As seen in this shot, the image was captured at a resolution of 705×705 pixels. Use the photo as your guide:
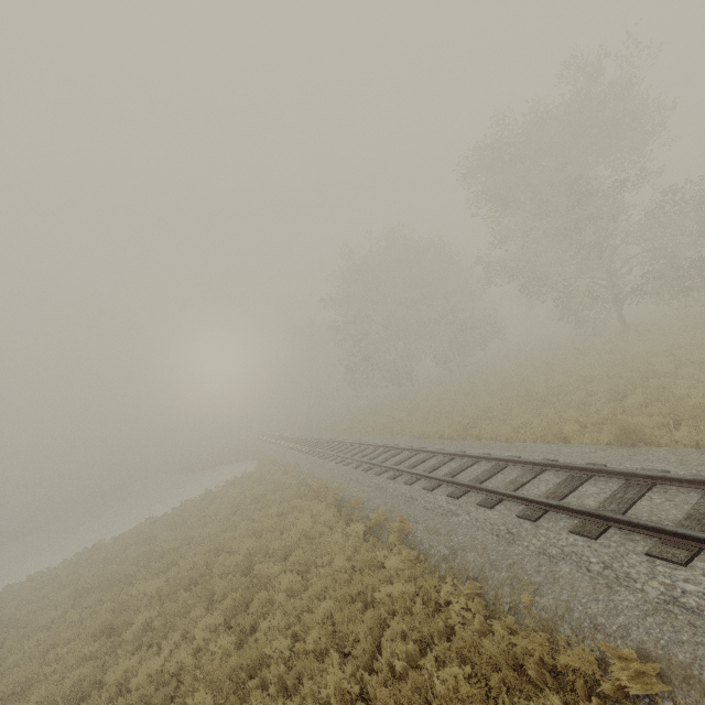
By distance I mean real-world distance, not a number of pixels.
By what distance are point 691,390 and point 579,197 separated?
12.2 metres

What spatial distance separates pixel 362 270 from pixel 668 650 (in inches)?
1369

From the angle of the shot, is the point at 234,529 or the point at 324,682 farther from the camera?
the point at 234,529

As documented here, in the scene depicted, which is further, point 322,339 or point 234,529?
point 322,339

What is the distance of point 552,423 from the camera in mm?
12672

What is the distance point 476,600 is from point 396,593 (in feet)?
5.06

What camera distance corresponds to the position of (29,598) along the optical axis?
17062mm

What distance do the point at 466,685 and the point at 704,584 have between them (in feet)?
10.8

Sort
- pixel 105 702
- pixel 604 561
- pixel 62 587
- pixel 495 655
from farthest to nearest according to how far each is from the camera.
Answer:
pixel 62 587
pixel 105 702
pixel 604 561
pixel 495 655

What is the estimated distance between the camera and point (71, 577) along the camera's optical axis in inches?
676

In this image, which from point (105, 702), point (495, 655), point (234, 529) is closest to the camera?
point (495, 655)

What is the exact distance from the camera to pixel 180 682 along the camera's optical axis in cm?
731

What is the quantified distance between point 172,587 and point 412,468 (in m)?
8.89

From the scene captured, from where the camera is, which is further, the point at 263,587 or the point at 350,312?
the point at 350,312

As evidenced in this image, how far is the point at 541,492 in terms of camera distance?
7977mm

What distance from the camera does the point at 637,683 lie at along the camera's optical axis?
149 inches

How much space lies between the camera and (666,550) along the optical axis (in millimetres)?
5082

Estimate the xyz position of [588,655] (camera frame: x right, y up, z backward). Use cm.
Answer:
(291, -373, -434)

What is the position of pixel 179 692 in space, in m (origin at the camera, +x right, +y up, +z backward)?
(-3.17, -6.21, -6.44)

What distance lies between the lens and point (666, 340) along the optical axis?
16766 mm

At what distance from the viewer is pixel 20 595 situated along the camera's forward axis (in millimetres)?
19078

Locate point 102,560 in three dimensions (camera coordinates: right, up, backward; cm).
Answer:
(-1270, -1057, -1794)
